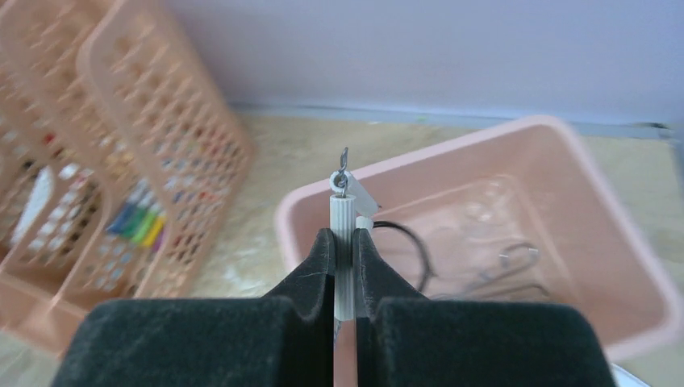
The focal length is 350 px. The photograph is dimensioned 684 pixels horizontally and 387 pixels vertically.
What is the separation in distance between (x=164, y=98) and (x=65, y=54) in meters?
0.086

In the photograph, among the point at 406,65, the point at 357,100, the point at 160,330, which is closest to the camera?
the point at 160,330

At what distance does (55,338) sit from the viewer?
15.79 inches

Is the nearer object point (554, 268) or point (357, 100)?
point (554, 268)

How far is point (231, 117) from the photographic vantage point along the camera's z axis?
415 millimetres

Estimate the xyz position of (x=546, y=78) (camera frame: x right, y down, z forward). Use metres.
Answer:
(0.245, -0.150, 0.429)

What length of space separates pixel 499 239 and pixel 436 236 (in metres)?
0.077

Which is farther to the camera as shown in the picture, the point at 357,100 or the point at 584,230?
the point at 357,100

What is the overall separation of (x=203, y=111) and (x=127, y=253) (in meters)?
0.214

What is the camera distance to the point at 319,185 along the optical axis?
32.5 centimetres

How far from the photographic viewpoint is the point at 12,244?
452 mm

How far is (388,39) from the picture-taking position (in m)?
0.397

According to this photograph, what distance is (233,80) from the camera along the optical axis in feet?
1.628

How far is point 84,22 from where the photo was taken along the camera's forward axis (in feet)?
0.989

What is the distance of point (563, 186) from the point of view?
0.344m

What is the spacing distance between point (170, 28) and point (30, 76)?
0.114 metres

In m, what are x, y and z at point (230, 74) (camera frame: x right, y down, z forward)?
(-0.165, -0.174, 0.486)

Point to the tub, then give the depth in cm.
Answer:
(564, 160), 33.3 cm
